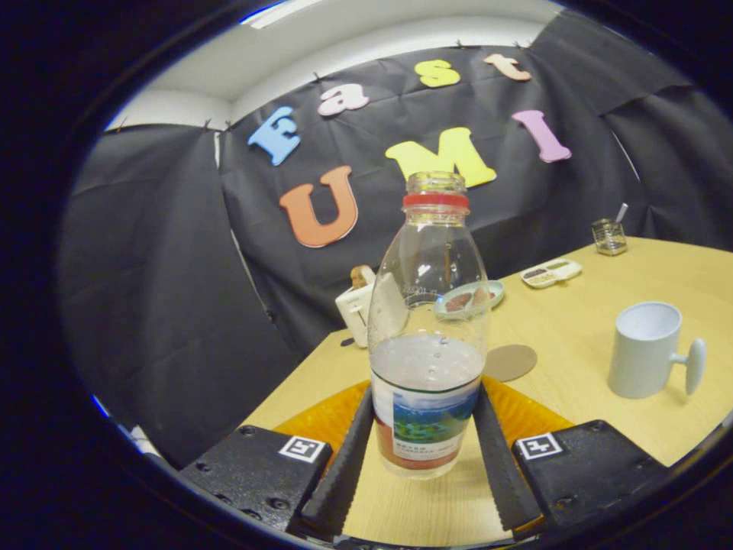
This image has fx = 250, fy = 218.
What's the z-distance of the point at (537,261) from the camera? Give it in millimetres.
739

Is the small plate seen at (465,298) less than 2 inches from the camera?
no

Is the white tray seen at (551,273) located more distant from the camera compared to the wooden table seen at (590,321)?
yes

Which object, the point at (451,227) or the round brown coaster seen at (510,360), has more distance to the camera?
round brown coaster seen at (510,360)

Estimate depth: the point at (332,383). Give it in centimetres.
49.1

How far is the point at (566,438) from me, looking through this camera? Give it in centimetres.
4.5

